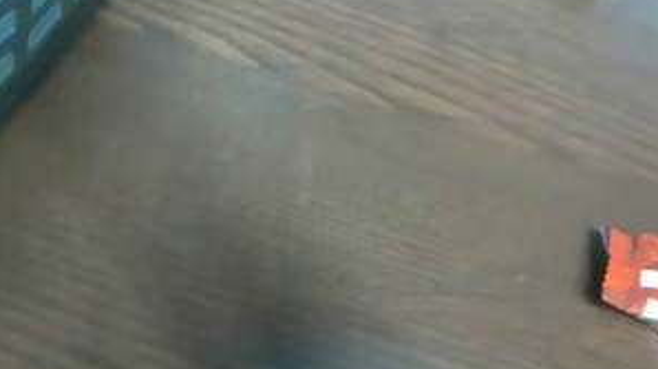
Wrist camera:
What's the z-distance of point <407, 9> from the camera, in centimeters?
I'd estimate 43 centimeters.
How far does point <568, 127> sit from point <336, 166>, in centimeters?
15 centimeters
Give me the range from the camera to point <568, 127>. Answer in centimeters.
I'd estimate 41 centimeters.
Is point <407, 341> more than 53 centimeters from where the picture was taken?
No
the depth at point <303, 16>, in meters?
Around 0.40 meters.
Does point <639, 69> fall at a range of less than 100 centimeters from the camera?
Yes
